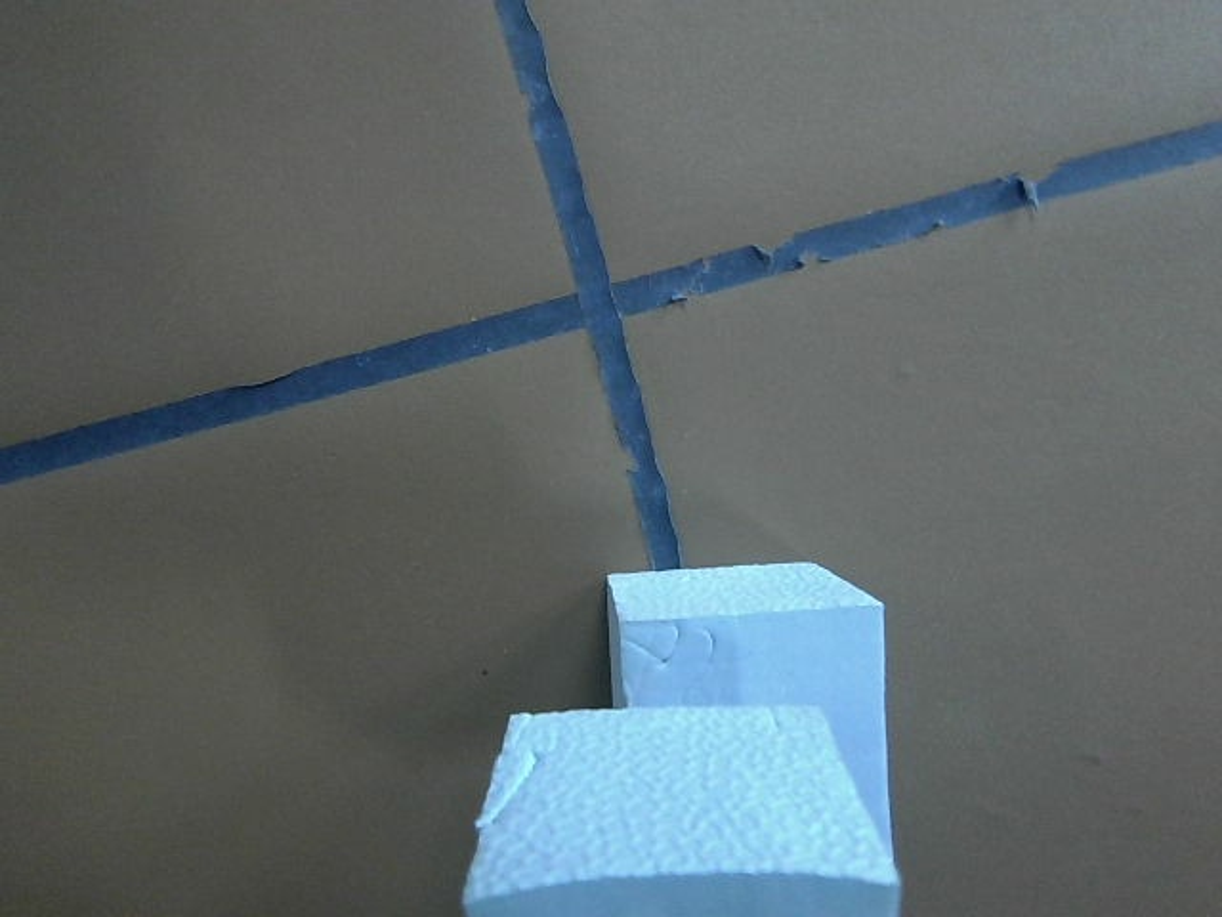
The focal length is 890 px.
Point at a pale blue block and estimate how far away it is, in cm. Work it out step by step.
Position in the image: (646, 810)
Edge pixels: (484, 811), (863, 811)
Size in the image = 863 − 484 = 379 px
Actual size ≈ 5.1 cm
Depth = focal length × actual size ÷ size in the image = 890 × 5.1 ÷ 379 = 12.0 cm
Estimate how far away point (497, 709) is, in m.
0.255
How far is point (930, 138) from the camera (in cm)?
25.3
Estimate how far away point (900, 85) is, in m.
0.252
